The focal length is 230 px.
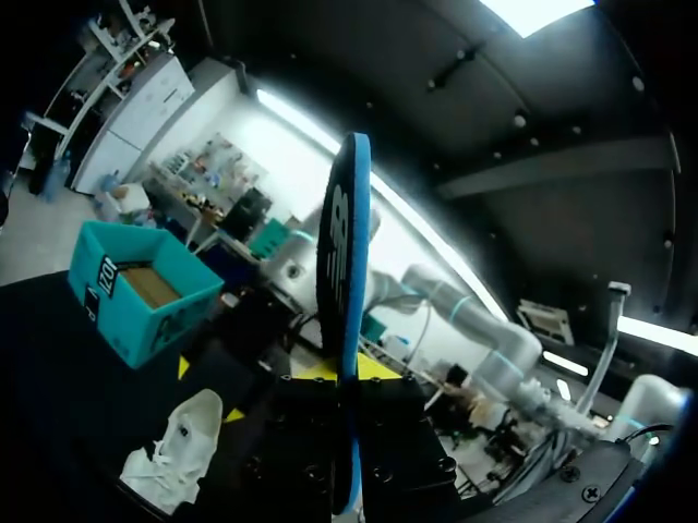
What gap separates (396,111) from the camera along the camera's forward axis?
2519 mm

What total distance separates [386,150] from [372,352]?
3.10 m

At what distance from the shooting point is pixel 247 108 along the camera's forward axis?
280.4 centimetres

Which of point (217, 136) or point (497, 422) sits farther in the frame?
point (497, 422)

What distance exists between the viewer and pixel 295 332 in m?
3.12

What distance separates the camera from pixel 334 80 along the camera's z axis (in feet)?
8.19

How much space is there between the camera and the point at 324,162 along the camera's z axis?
10.360 feet

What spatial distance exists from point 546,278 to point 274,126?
5129 mm

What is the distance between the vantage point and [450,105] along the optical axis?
1860 millimetres

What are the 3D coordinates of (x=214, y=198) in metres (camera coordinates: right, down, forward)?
(-1.921, -0.972, 2.751)

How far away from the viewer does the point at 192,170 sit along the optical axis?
8.571 feet

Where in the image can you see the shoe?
(180, 451)

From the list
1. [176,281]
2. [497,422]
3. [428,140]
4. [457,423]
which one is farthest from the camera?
[497,422]

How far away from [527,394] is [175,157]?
4.17 metres

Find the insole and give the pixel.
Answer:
[340, 295]

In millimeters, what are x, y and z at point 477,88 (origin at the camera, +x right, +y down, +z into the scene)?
(1208, -1703, 1440)

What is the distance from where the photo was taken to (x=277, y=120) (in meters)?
2.95

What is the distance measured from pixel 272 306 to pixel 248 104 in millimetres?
4043
